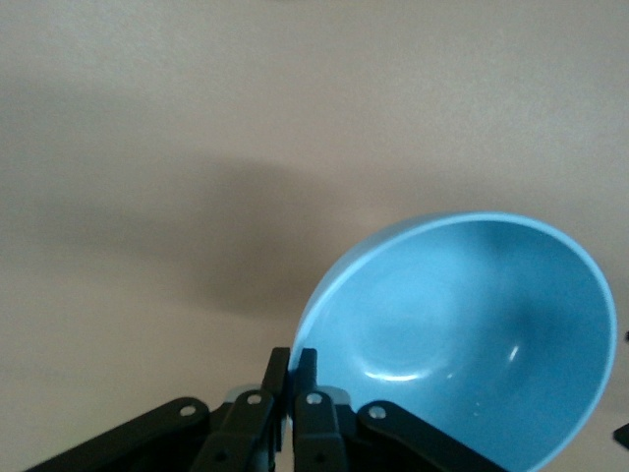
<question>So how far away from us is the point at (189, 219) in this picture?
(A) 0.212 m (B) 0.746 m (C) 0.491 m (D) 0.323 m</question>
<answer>D</answer>
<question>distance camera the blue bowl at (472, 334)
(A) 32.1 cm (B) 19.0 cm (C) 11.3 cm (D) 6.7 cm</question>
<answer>B</answer>
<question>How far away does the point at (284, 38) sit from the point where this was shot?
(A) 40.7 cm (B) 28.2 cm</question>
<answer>B</answer>
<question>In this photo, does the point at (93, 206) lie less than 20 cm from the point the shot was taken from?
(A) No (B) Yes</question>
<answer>A</answer>
